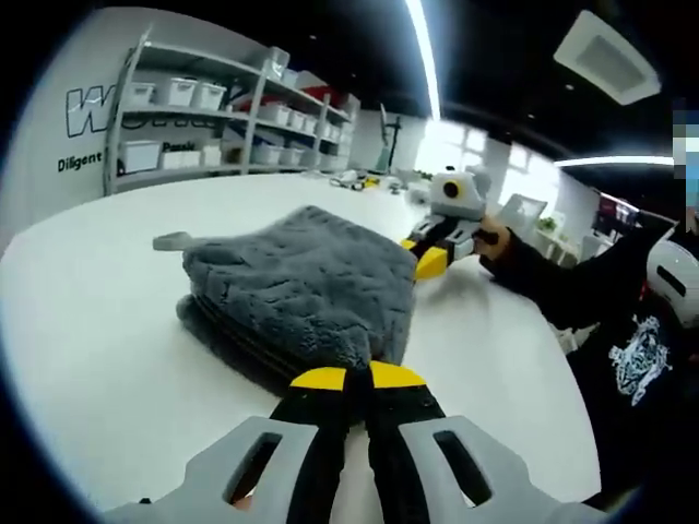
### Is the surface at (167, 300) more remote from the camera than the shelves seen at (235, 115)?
Nope.

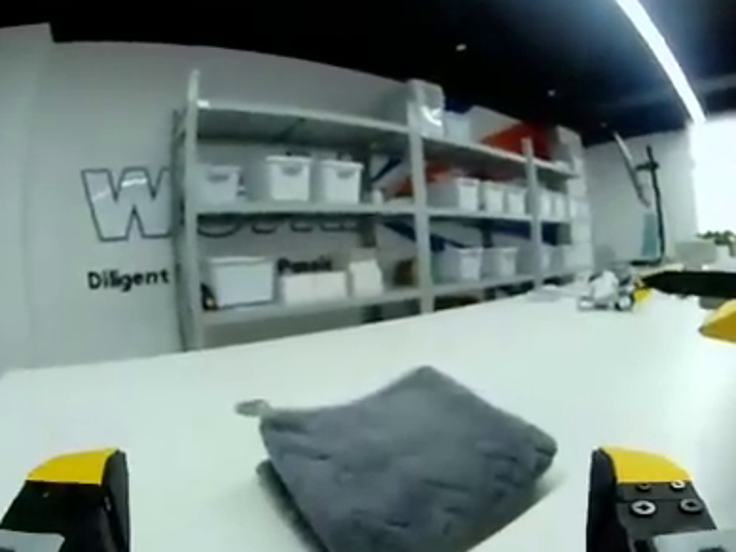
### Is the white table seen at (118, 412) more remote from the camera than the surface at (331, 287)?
Nope.

